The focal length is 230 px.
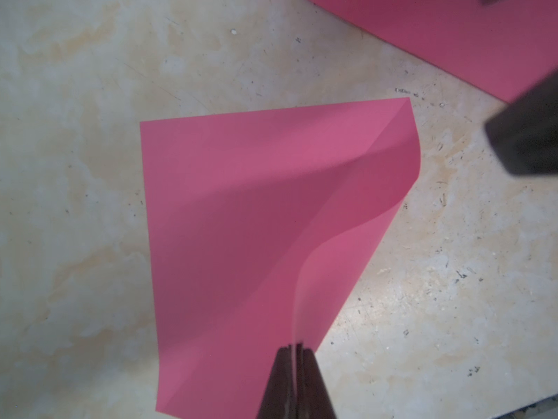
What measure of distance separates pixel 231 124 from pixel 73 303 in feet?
0.52

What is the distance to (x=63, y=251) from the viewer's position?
0.541 feet

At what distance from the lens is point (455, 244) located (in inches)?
6.07

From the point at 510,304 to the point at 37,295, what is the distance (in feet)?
1.07

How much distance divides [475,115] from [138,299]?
0.26 meters

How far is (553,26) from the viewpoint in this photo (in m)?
0.15

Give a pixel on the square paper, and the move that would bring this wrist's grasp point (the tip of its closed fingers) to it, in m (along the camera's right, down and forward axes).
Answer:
(253, 217), offset (-0.019, -0.048, 0.064)

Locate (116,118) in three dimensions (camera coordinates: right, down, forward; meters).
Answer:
(-0.111, -0.058, 0.165)

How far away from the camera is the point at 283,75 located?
0.525 ft

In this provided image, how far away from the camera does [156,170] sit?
0.16 meters

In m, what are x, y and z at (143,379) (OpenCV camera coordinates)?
(-0.094, 0.110, 0.161)

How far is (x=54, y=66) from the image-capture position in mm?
167

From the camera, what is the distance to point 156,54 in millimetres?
164

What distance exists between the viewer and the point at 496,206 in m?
0.15

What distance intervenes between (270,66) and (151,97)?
0.08 meters
